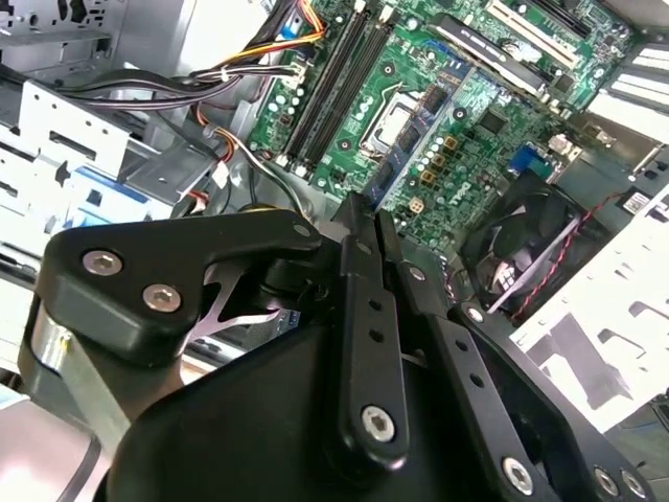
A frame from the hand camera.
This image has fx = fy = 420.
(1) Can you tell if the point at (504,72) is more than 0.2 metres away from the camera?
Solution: yes
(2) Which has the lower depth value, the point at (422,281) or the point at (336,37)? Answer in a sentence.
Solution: It looks like the point at (422,281) is nearer.
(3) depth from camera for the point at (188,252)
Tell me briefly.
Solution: About 0.088 metres from the camera.
